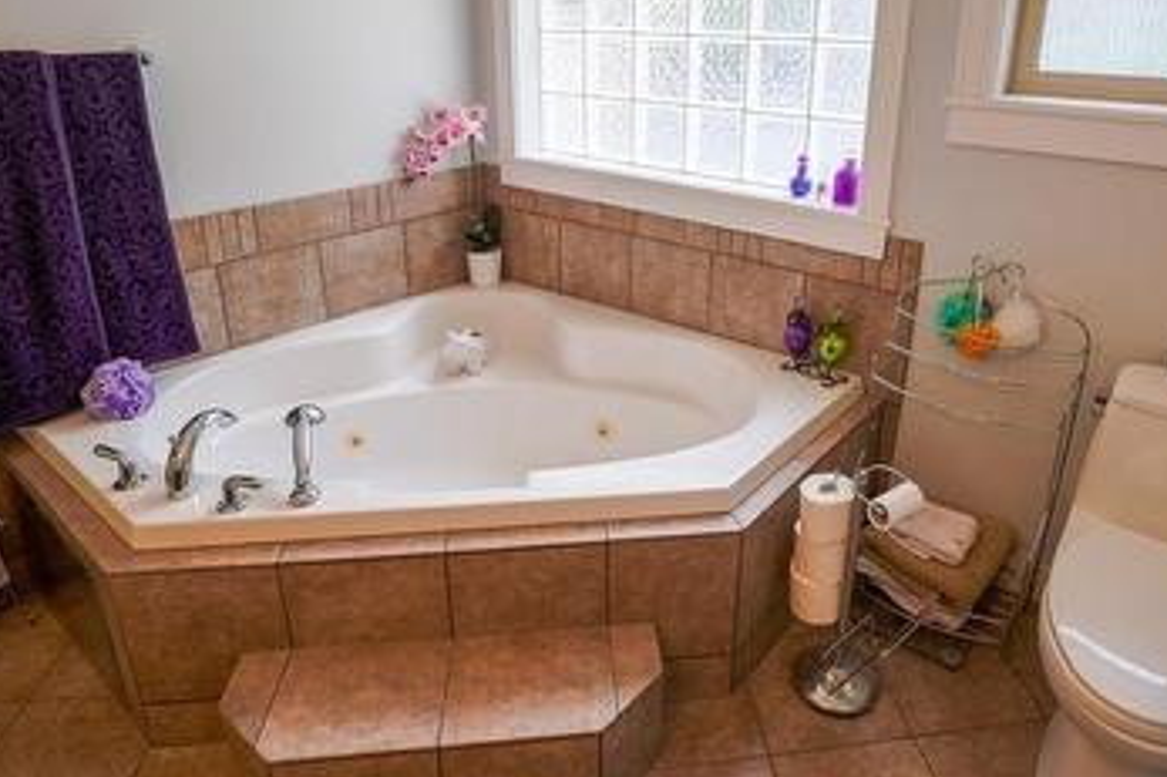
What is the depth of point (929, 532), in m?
1.976
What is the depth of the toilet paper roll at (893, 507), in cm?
169.2
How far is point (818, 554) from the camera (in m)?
1.708
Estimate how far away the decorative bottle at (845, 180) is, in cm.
214.1
